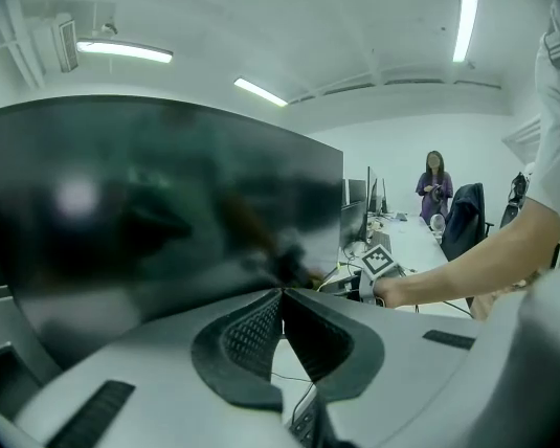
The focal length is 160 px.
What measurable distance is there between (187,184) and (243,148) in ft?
0.284

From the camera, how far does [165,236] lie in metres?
0.144

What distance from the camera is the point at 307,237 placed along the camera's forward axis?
33.2 cm

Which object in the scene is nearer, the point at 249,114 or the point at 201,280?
the point at 201,280

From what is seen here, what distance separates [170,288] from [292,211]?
0.220 m

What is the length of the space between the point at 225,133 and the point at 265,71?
375.9 cm

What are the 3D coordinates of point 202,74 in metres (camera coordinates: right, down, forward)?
(-1.403, -2.689, 1.975)

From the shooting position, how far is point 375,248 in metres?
0.325

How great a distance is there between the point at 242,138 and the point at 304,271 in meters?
0.289

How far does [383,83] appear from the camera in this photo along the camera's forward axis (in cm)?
226.6

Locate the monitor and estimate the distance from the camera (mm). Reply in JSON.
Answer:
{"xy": [150, 210], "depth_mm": 129}

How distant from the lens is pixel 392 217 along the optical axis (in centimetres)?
172.5

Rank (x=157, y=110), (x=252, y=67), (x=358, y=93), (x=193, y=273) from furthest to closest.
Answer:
(x=358, y=93) > (x=252, y=67) > (x=193, y=273) > (x=157, y=110)

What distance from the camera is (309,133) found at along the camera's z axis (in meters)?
3.605

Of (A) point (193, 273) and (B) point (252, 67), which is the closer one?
(A) point (193, 273)

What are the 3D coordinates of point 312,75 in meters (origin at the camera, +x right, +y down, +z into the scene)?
(0.713, -3.141, 2.527)

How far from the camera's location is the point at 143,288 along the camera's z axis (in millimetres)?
131

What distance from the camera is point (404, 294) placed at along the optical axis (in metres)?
0.235
